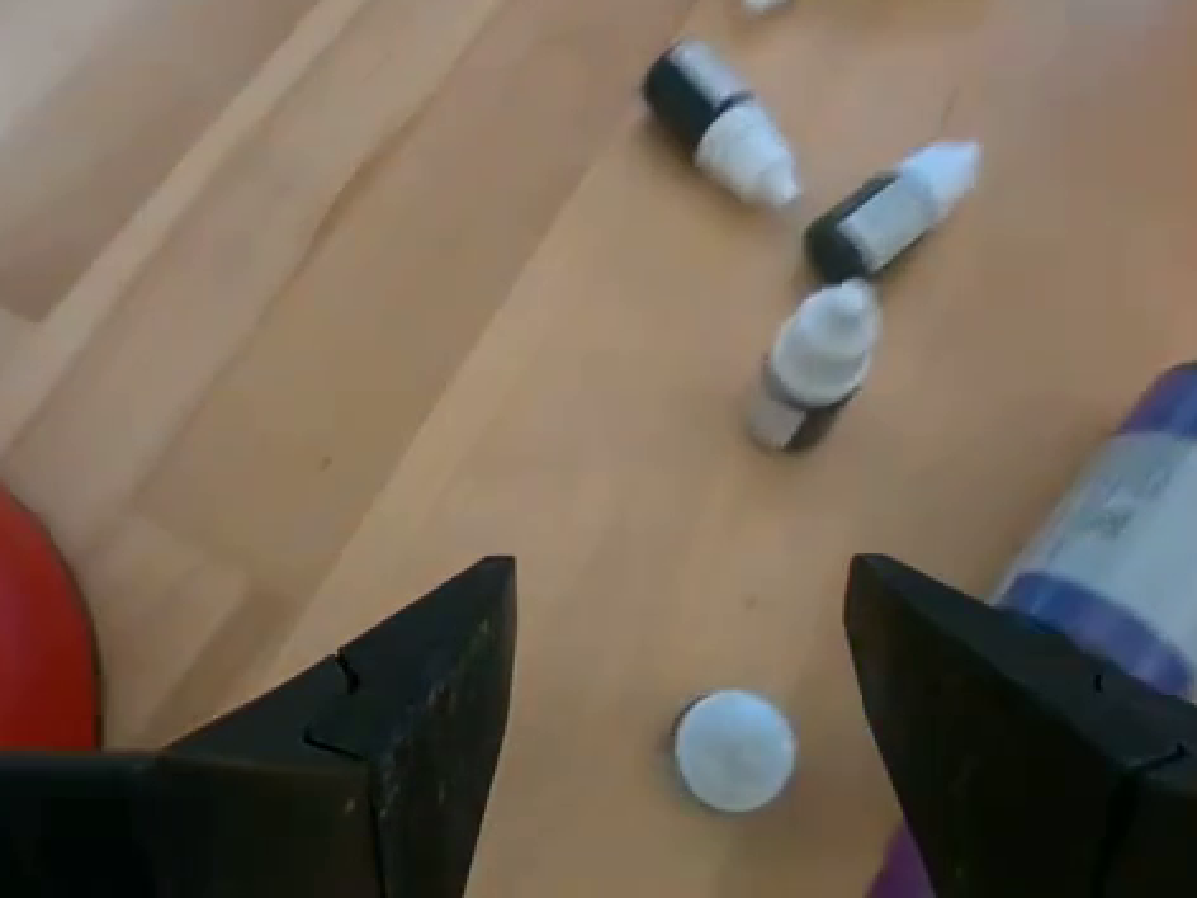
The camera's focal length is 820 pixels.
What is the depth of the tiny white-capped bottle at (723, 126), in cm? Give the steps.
Real span ≈ 4.8 cm
Edges: (661, 56), (790, 202)
Span in the image = sqrt((790 - 661)^2 + (202 - 56)^2) = 195 px
Depth = focal length * real span / span in the image = 820 * 4.8 / 195 = 20.2 cm
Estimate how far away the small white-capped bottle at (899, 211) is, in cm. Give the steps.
Real span ≈ 1.6 cm
Edges: (875, 179), (917, 236)
Span in the image = sqrt((917 - 875)^2 + (236 - 179)^2) = 71 px
Depth = focal length * real span / span in the image = 820 * 1.6 / 71 = 18.5 cm
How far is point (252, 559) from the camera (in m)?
0.167
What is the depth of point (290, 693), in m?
0.068
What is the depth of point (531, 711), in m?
0.155
